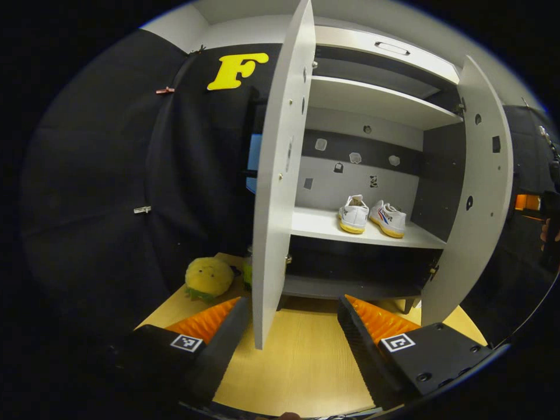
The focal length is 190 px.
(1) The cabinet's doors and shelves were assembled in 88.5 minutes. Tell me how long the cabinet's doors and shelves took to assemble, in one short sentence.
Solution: They took 88.5 minutes to assemble.
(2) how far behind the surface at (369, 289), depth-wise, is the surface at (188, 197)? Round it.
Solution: 36cm
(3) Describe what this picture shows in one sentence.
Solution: A two-jawed gripper faces an open cabinet with a pair of shoes on a shelf, beside a dark curtain with a large letter F and a round plush toy below it.
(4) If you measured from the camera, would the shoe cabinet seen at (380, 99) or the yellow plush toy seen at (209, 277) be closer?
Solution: The shoe cabinet
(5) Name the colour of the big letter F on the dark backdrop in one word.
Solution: Yellow
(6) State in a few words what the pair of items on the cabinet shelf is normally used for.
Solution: Wearing on the feet
